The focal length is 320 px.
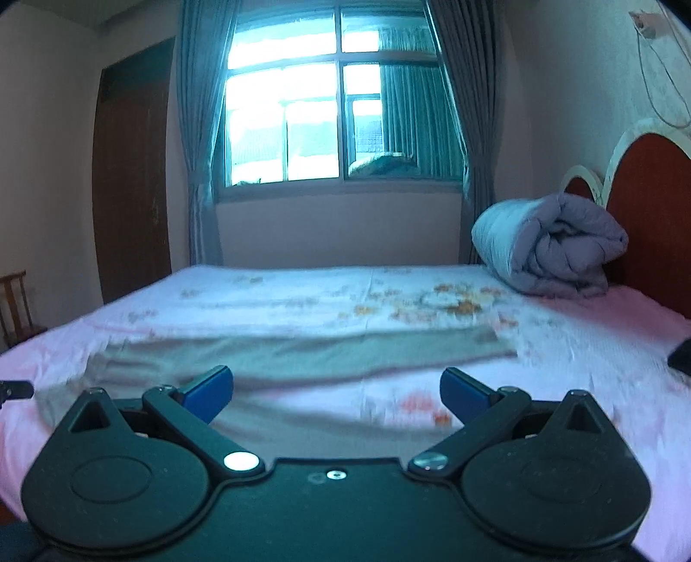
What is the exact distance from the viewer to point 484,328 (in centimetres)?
66.5

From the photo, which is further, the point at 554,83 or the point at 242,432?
the point at 554,83

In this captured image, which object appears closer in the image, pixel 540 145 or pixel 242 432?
pixel 242 432

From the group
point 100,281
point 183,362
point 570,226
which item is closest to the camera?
point 183,362

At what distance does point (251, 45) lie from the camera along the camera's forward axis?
1.647m

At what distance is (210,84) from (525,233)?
194.3cm

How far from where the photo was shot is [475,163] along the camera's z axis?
162.7 cm

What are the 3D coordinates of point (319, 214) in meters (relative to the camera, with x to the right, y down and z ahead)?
(-0.137, -0.478, 1.838)

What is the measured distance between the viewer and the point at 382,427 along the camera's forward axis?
14.83 inches

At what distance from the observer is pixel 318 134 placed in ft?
6.012

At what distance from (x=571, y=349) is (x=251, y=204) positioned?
179.5 cm

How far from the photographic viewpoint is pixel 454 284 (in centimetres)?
106.4

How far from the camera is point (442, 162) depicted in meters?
1.816

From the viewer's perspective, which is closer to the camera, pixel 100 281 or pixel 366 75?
pixel 366 75

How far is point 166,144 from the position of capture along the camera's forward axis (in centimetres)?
176.3

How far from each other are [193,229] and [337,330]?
146.1 cm

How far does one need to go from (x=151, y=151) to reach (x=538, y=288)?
7.727 ft

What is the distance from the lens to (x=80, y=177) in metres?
1.743

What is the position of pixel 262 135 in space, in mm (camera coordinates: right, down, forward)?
(-519, -1034, 1853)

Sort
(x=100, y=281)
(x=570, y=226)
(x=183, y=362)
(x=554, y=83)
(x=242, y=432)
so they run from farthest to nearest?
(x=100, y=281)
(x=554, y=83)
(x=570, y=226)
(x=183, y=362)
(x=242, y=432)

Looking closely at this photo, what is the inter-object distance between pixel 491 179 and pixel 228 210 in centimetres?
160.3

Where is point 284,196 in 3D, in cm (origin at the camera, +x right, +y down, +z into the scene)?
(-34.5, -59.2, 183.4)

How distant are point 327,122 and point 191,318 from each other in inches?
60.75
